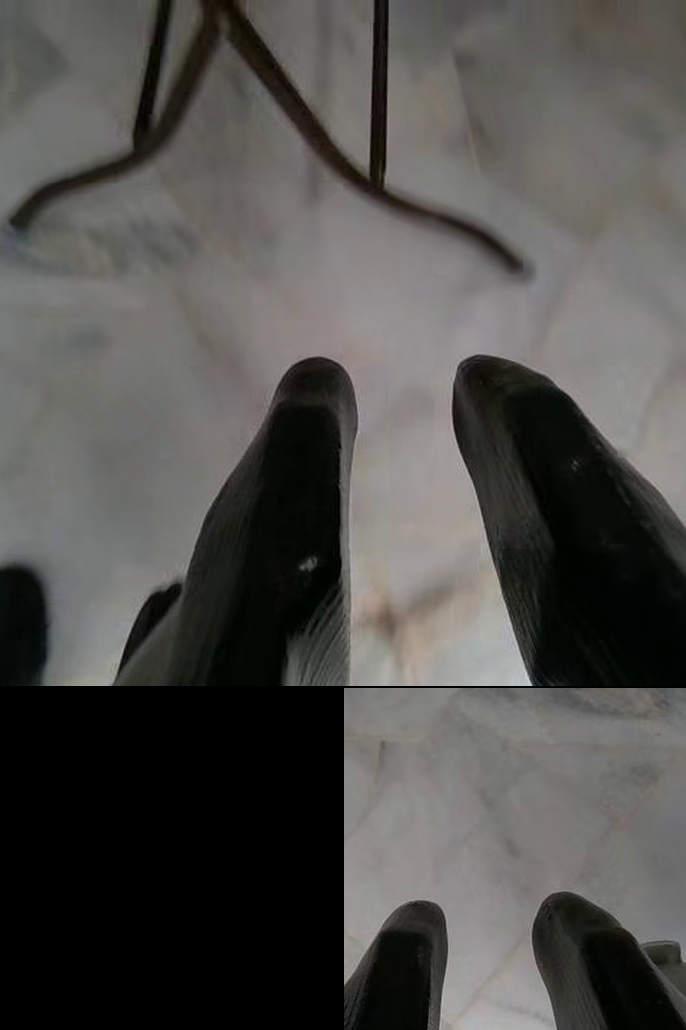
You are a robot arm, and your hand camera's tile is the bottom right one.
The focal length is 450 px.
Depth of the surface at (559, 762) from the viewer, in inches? 27.0
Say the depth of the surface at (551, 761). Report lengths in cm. 68.7
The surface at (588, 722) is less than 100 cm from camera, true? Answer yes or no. yes
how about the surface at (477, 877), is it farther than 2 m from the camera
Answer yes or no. no
